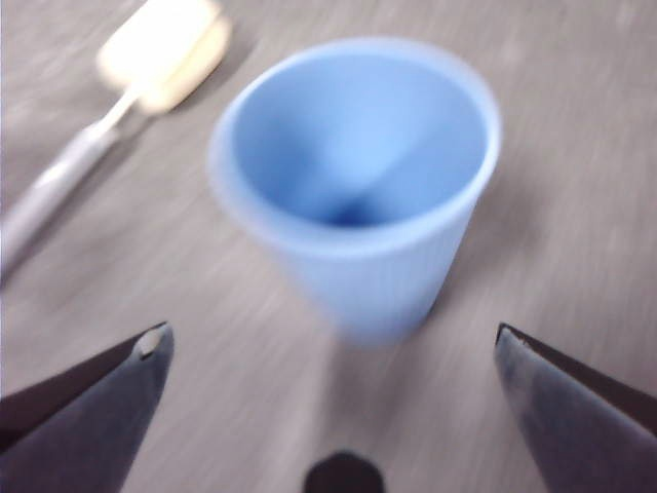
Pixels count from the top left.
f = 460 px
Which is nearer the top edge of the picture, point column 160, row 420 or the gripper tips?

The gripper tips are closer to the top edge than point column 160, row 420.

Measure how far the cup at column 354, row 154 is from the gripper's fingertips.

That's about 79 millimeters.

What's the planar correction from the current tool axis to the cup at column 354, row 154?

It's 7 millimeters to the right and 40 millimeters up.

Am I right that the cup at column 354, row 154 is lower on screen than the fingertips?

No.

